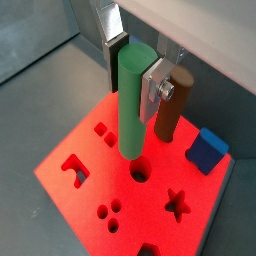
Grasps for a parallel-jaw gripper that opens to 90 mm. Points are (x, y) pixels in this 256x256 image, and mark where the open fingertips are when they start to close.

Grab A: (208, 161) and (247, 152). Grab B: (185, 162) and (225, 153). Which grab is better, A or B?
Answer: B

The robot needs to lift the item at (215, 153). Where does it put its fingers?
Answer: [[186, 138], [222, 170]]

